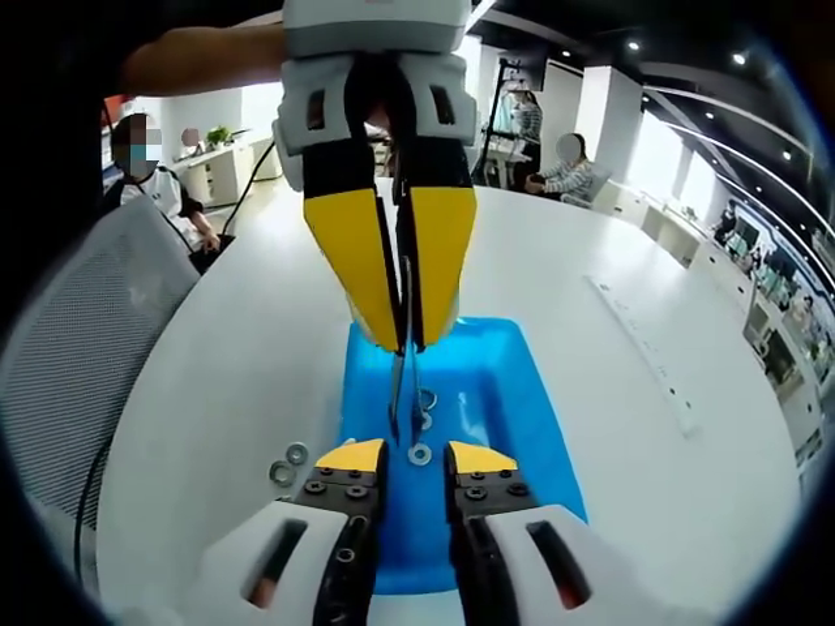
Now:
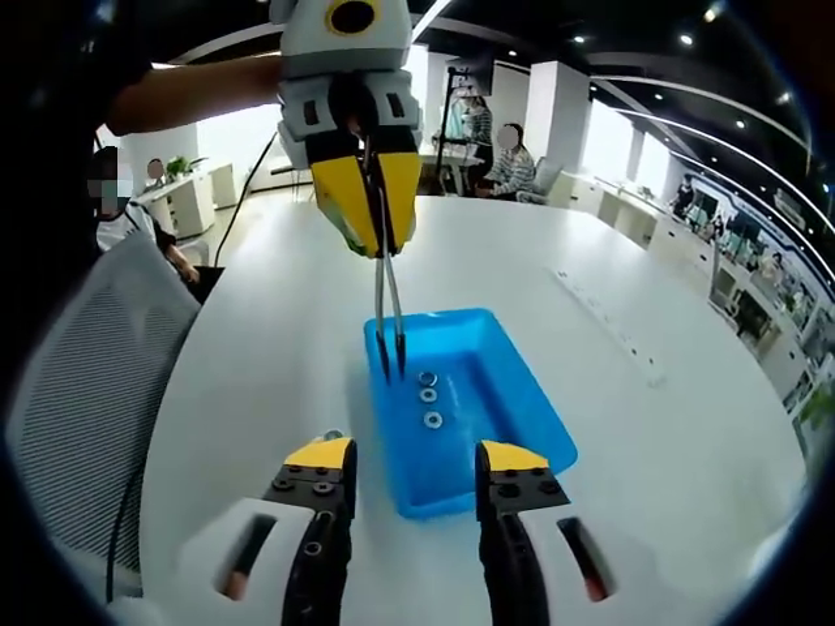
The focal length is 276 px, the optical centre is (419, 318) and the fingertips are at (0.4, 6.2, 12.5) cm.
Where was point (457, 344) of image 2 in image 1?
[473, 360]
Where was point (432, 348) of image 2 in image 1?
[445, 361]
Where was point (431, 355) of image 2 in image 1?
[443, 369]
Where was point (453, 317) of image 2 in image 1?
[476, 326]
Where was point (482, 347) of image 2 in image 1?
[500, 366]
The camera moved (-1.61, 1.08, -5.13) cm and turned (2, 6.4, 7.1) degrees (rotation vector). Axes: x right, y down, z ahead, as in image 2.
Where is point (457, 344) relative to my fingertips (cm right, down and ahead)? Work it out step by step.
Same point in image 1: (473, 360)
Lens distortion: small
With the camera's turn undone = (473, 360) rotated by (-2, -6.4, -7.1) degrees = (447, 364)
Disparity in y = 364 − 344 = 20 px
Pixels from centre = 364 − 318 = 46 px
Depth = (focal length × move down − pixels from centre × move ahead) ÷ disparity = (276 × 1.08 − 46 × (-5.13)) ÷ 20 = (298.08 − (-235.98)) ÷ 20 = 534.06 ÷ 20 = 26.7 cm
Right of the camera = (x − centre x) × depth ÷ focal length = (457 − 419) × 26.7 ÷ 276 = 3.7 cm
Down from the camera = (y − centre y) × depth ÷ focal length = (344 − 318) × 26.7 ÷ 276 = 2.5 cm
Offset = (right, down, depth) − fingertips = (3.7, 2.5, 26.7) − (0.4, 6.2, 12.5) = (3.3, -3.7, 14.2) cm
Between the fingers? no
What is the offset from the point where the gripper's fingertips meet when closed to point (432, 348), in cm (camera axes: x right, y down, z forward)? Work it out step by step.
Same point in image 1: (445, 361)
Lens distortion: small
With the camera's turn undone = (445, 361) rotated by (-2, -6.4, -7.1) degrees = (420, 369)
Disparity in y = 369 − 348 = 21 px
Pixels from centre = 369 − 318 = 51 px
Depth = (focal length × move down − pixels from centre × move ahead) ÷ disparity = (276 × 1.08 − 51 × (-5.13)) ÷ 21 = (298.08 − (-261.63)) ÷ 21 = 559.71 ÷ 21 = 26.7 cm
Right of the camera = (x − centre x) × depth ÷ focal length = (432 − 419) × 26.7 ÷ 276 = 1.3 cm
Down from the camera = (y − centre y) × depth ÷ focal length = (348 − 318) × 26.7 ÷ 276 = 2.9 cm
Offset = (right, down, depth) − fingertips = (1.3, 2.9, 26.7) − (0.4, 6.2, 12.5) = (0.9, -3.3, 14.2) cm
Between the fingers? no
